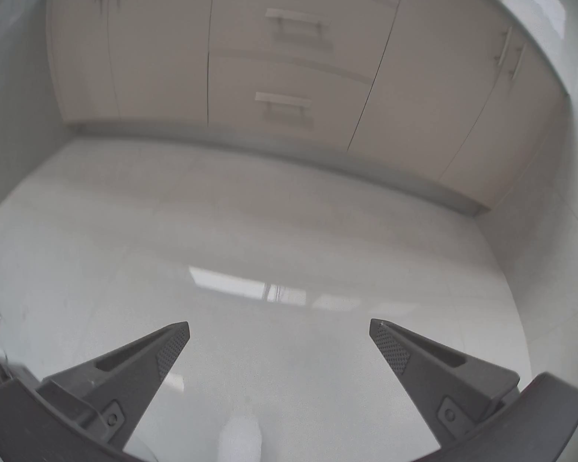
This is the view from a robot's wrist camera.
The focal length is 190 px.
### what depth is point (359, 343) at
31.2 cm.

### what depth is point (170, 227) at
38.5 cm.

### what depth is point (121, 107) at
45.4 cm.

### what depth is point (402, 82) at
38.7 cm.

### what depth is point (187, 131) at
58.4 cm.

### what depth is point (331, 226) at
49.6 cm.

